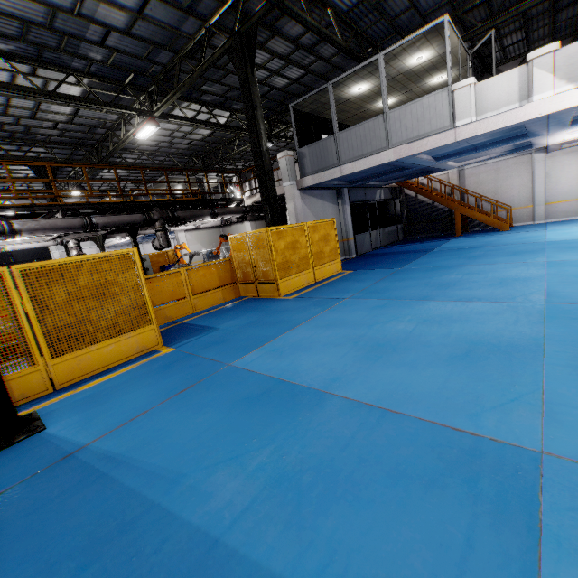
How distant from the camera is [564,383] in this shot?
3002 millimetres

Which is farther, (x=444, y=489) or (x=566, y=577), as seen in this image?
(x=444, y=489)

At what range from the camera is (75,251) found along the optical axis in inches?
522

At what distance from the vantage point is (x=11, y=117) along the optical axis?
13.1 m

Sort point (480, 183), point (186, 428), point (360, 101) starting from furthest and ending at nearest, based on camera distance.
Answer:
point (480, 183) > point (360, 101) > point (186, 428)

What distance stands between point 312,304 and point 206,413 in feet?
15.3

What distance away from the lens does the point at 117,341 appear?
5891 millimetres

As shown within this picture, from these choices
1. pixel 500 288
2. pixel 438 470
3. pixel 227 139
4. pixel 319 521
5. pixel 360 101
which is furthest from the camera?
pixel 227 139

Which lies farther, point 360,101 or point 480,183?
point 480,183

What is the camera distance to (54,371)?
16.8ft

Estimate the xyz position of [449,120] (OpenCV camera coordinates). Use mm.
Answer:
(4888, -5136, 8812)

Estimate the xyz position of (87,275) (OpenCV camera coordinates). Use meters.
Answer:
(-3.84, -0.25, 5.50)

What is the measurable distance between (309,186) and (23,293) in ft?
34.8

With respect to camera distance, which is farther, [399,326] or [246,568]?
[399,326]

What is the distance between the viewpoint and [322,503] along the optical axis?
7.10ft

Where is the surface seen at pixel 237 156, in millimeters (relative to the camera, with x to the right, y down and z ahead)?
(-4562, -11624, 25391)

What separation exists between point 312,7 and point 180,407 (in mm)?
12749

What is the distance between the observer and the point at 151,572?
190 centimetres

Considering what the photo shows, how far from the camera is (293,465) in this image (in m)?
2.56

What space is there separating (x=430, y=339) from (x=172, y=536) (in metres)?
4.05

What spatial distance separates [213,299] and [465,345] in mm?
7718

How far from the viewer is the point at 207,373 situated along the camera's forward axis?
4734mm

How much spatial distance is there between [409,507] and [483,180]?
21.4m
